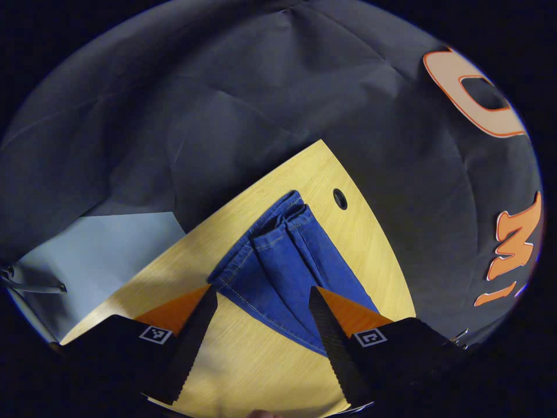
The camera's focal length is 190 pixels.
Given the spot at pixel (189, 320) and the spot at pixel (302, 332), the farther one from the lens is the spot at pixel (302, 332).
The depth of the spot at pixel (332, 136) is 48.3 cm.
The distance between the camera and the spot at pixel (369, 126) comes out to 39.4 cm.
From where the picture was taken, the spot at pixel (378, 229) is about 54.5 cm away.
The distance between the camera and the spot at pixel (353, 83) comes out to 33.6 cm.
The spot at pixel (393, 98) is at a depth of 29.3 cm.
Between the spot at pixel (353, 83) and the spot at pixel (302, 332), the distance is 58.2 cm.
